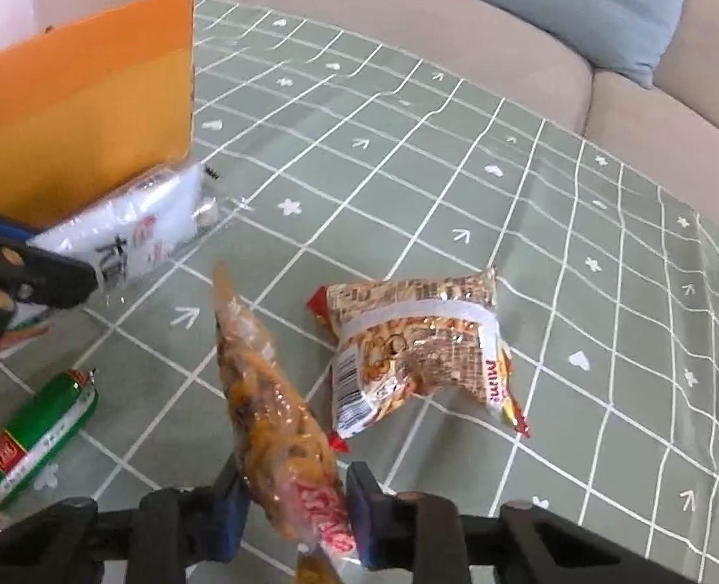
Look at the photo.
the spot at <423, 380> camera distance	18.8 centimetres
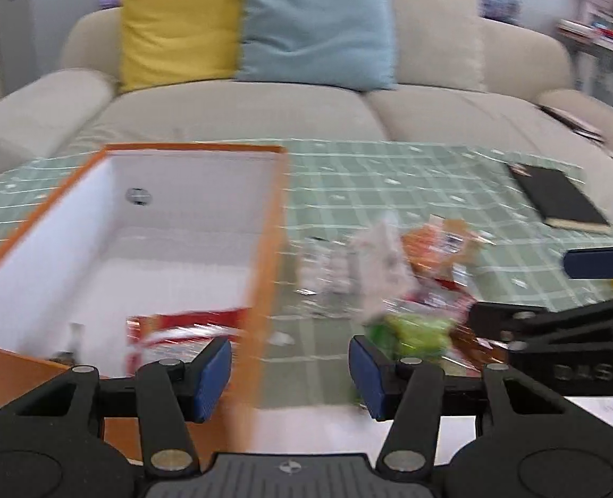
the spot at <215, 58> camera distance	102.0 centimetres
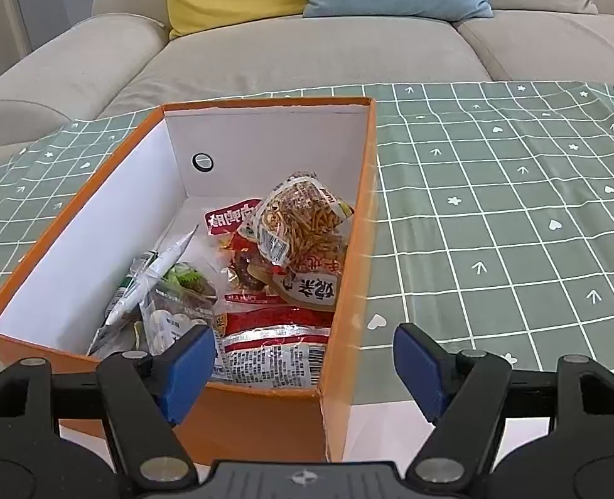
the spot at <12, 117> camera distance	72.5 centimetres
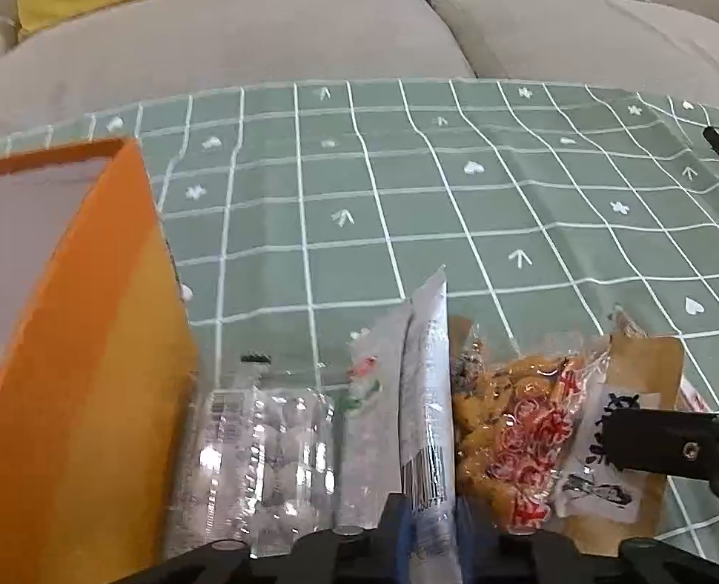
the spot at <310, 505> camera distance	18.8 centimetres
